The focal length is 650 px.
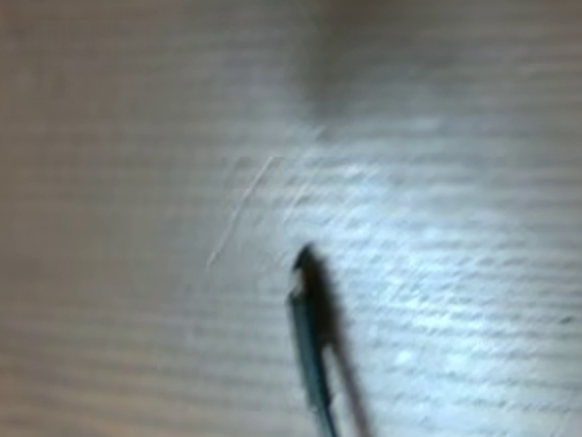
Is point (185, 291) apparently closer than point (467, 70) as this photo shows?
No

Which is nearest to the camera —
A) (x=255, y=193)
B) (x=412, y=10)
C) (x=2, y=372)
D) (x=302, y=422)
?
(x=412, y=10)

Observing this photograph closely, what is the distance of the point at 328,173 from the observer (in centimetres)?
14.7

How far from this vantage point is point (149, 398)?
0.637 feet

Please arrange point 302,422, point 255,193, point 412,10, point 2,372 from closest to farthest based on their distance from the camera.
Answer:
point 412,10
point 255,193
point 302,422
point 2,372

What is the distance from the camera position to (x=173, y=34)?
0.14 meters

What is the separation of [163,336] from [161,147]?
5.5 centimetres

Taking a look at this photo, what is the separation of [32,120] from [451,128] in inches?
3.80

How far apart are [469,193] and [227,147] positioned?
0.182 ft

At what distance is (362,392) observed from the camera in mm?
172

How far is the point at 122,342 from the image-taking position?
0.613 feet

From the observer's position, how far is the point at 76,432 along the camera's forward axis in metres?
0.21

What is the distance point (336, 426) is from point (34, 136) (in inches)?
4.21

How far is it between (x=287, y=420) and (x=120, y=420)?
5.3 cm

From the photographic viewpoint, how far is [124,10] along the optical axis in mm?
144

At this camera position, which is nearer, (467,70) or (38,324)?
(467,70)

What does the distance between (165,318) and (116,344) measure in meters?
0.02

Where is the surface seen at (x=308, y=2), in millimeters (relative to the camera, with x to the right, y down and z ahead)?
(4, -43, 132)

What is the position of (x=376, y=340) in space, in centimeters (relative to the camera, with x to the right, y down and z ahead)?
(2.2, 3.1, 16.4)

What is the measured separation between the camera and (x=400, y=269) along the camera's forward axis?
15.2 centimetres

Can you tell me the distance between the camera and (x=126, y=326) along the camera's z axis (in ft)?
0.60

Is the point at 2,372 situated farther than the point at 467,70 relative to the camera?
Yes

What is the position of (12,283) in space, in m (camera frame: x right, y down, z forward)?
(-0.073, 0.018, 0.187)
